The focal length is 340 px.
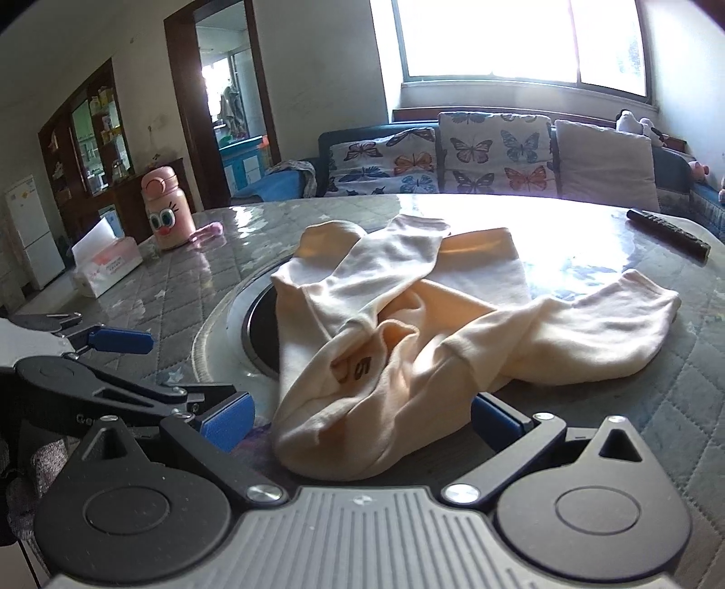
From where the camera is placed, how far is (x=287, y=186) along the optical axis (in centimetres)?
163.3

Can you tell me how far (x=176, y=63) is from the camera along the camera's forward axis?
180.9cm

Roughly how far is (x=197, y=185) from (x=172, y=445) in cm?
293.9

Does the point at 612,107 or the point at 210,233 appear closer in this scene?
the point at 210,233

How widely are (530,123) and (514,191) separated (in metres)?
0.396

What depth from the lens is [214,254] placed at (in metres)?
0.530

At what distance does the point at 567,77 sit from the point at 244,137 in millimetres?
3624

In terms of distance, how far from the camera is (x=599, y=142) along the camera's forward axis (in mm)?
1274

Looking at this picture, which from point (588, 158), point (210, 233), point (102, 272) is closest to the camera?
point (102, 272)

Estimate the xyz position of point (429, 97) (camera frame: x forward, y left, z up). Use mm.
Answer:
(2117, -497, 1627)

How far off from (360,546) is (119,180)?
3.242 meters

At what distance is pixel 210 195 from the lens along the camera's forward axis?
254.1cm

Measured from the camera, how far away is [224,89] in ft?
10.517

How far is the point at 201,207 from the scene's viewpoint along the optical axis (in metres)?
2.580

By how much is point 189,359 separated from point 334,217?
1.194 ft

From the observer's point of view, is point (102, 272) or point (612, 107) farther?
point (612, 107)

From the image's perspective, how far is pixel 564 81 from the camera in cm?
177.7

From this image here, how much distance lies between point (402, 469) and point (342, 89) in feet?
7.118

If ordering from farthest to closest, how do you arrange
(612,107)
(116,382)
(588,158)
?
(612,107)
(588,158)
(116,382)

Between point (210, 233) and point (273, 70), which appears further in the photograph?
point (273, 70)

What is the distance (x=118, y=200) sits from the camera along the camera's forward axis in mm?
2012

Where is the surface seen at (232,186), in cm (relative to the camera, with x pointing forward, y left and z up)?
(304.9, 131.3, 129.2)

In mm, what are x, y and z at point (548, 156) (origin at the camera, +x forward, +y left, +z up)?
(1423, -962, 820)
